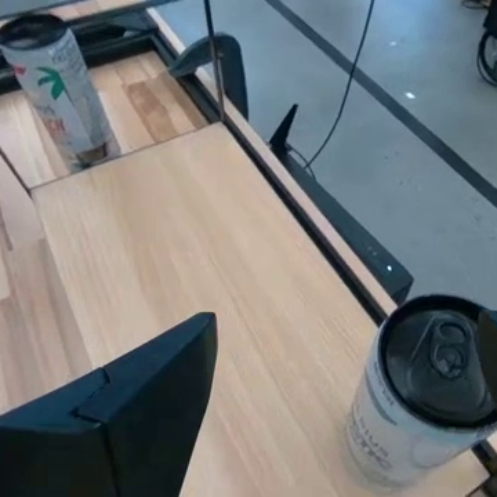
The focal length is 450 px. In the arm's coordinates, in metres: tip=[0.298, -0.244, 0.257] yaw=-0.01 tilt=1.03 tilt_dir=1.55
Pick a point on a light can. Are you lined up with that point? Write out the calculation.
Light can: at (417, 394)
Going straight down, the gripper lands at: (316, 495)
Error right in the image: about 0.030 m
Error up in the image: about 0.005 m
Image right, in the arm's axes = (cos(yaw), sin(yaw)) = (cos(-0.01), sin(-0.01)) = (1.000, -0.010)
Image up, in the arm's axes = (-sin(yaw), cos(yaw)) = (0.010, 1.000)
Move = error right * image right + error up * image up = 0.030 * (1.000, -0.010) + 0.005 * (0.010, 1.000) = (0.030, 0.005) m
New position = tip + move = (0.298, -0.244) + (0.030, 0.005) = (0.328, -0.239) m
Distance to move = sqrt(0.030^2 + 0.005^2) = 0.030 m
Lined up (within 0.02 m)? 0.030 >= 0.02, so no
